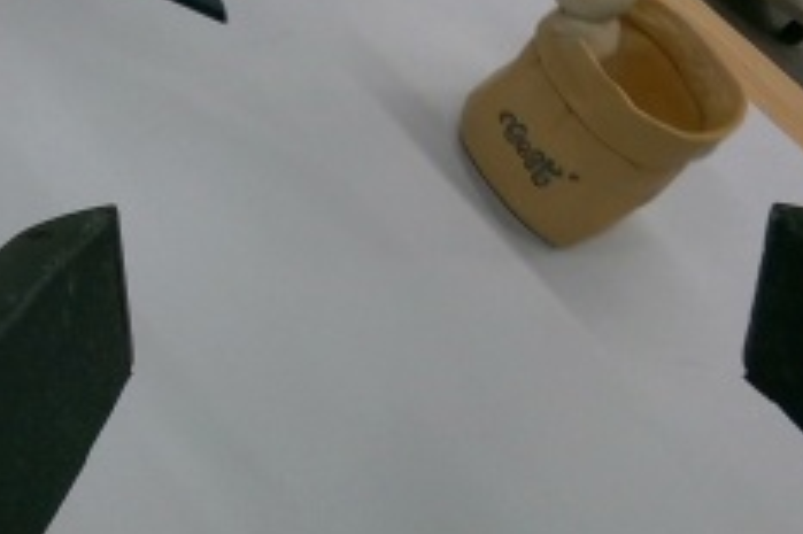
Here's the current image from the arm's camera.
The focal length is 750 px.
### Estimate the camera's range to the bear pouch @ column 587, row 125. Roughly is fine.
Depth: 26 cm.

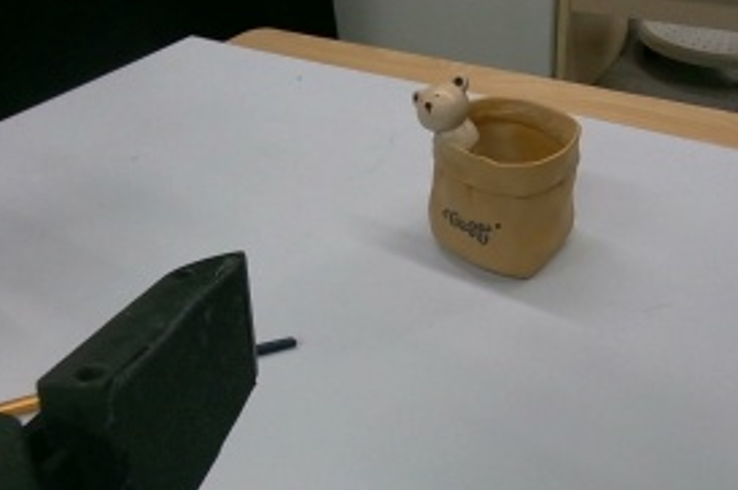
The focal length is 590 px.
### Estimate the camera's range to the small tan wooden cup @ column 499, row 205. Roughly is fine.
Depth: 30 cm.

